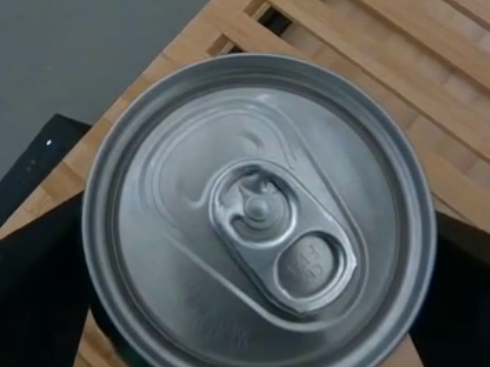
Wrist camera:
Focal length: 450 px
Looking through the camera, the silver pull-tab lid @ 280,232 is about 6.8 centimetres away.
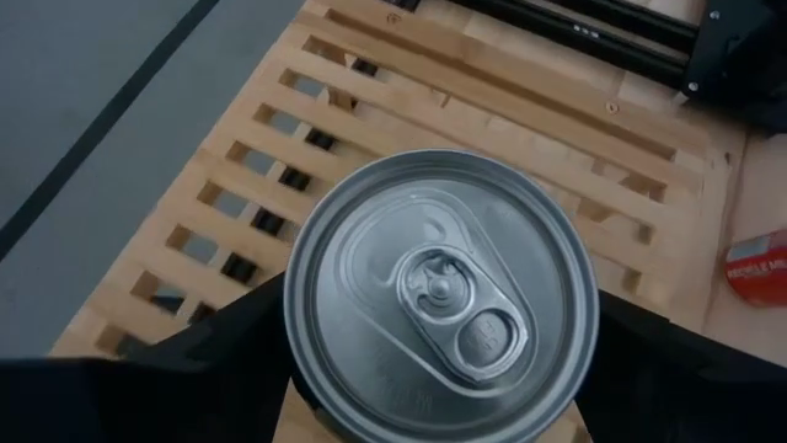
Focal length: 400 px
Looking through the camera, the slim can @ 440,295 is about 6.8 centimetres away.
